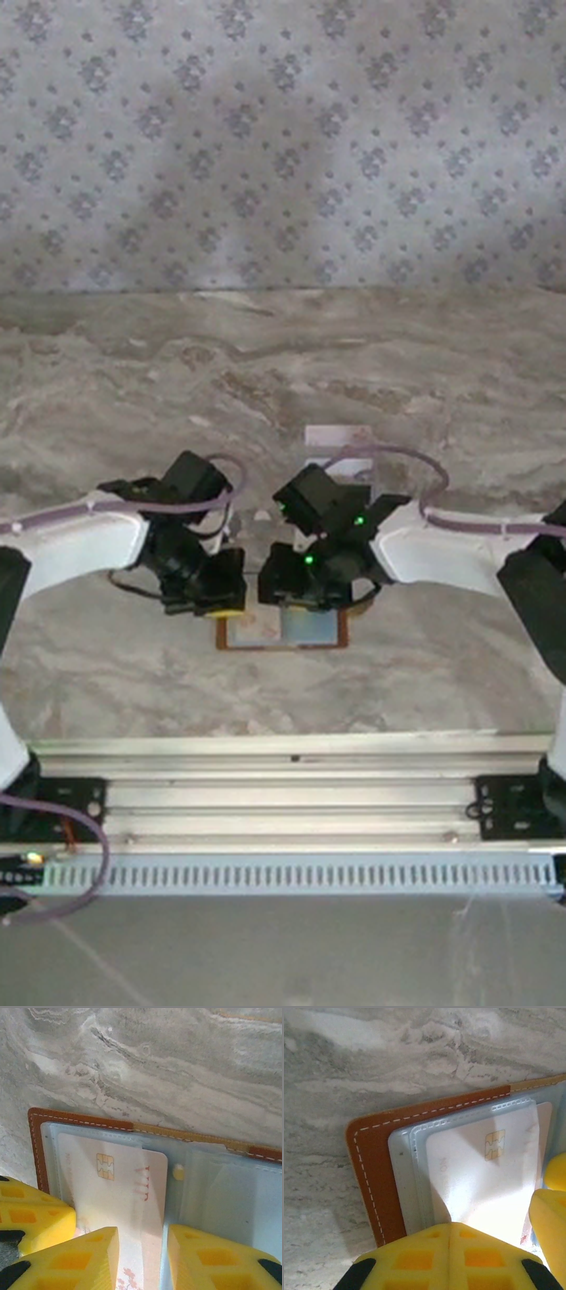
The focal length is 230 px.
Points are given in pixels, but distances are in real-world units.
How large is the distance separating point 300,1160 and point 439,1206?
47 mm

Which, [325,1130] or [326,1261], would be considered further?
[326,1261]

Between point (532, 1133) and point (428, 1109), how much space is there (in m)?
0.046

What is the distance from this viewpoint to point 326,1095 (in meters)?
0.063

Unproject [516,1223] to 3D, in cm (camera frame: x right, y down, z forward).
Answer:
(4.5, 3.6, 10.9)

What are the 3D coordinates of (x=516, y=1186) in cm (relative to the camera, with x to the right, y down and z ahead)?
(4.0, 1.7, 9.7)

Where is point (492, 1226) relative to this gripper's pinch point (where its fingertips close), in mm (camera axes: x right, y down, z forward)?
(21, 0, 9)

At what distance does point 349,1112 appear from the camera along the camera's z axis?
67 millimetres

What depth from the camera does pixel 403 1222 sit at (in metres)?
0.084

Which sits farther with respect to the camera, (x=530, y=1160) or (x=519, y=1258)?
(x=530, y=1160)

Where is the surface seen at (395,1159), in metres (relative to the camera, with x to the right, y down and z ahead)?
(-0.009, 0.003, 0.072)

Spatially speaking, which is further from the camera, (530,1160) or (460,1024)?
(530,1160)

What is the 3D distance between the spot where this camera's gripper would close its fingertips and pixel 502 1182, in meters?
0.031

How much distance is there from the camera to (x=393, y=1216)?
81 mm

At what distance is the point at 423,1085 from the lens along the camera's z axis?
0.072 metres

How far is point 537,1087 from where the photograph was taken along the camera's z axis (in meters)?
0.086

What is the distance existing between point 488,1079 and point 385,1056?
0.036m

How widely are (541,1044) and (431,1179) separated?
0.064 meters

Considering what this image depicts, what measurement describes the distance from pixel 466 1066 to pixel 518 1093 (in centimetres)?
2.4

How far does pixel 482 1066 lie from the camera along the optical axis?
0.250 ft

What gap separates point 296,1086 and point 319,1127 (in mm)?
12

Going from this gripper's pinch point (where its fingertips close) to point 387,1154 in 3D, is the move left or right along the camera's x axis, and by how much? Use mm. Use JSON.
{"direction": "left", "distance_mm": 21}

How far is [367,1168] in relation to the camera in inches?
2.80

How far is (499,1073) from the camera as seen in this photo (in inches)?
3.14
